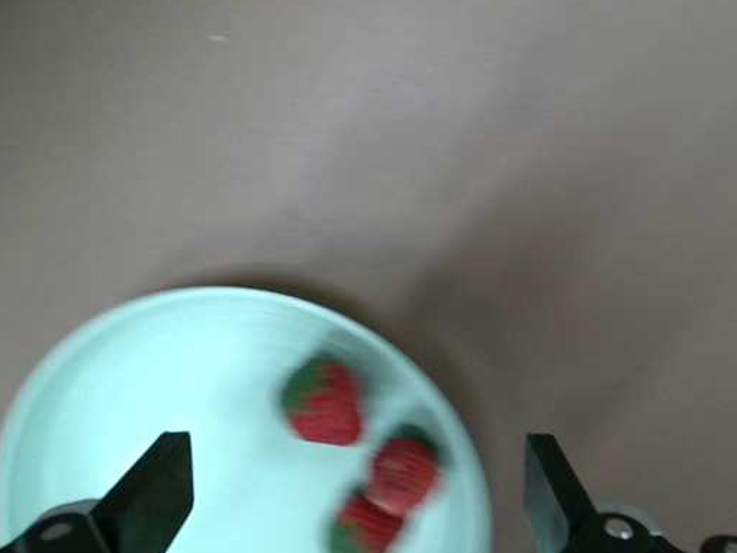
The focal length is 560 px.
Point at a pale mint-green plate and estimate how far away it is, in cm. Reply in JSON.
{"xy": [118, 373], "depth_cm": 23.6}
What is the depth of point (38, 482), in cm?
23.6
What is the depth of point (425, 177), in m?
0.230
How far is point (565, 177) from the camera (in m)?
0.227
